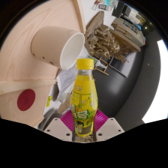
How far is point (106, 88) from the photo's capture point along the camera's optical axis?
2.406 metres

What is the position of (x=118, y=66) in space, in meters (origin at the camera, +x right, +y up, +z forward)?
(1.283, 0.643, 2.123)

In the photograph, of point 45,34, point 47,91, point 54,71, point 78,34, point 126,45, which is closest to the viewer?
point 45,34

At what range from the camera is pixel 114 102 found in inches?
96.80

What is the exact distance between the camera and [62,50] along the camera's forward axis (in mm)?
79

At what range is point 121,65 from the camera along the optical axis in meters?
2.103

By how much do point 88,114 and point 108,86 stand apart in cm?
245.8

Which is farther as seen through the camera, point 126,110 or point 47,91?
point 126,110

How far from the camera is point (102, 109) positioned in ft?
8.391

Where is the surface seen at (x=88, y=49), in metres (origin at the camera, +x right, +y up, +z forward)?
(0.032, 0.276, 0.471)

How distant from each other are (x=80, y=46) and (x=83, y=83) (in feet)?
0.318

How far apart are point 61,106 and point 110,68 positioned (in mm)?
2181

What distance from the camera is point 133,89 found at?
221.7 cm

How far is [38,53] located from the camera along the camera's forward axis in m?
0.091

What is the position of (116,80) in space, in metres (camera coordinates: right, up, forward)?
(1.254, 0.122, 2.316)

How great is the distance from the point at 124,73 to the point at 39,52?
2.649 metres

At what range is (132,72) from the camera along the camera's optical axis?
2173mm

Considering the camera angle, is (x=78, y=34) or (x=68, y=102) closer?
(x=78, y=34)

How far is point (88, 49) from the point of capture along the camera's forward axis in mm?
484

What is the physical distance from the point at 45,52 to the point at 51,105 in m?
0.424

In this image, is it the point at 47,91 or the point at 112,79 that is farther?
the point at 112,79

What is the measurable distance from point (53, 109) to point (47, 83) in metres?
0.386

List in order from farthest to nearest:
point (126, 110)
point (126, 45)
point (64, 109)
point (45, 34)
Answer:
point (126, 110) > point (64, 109) > point (126, 45) > point (45, 34)
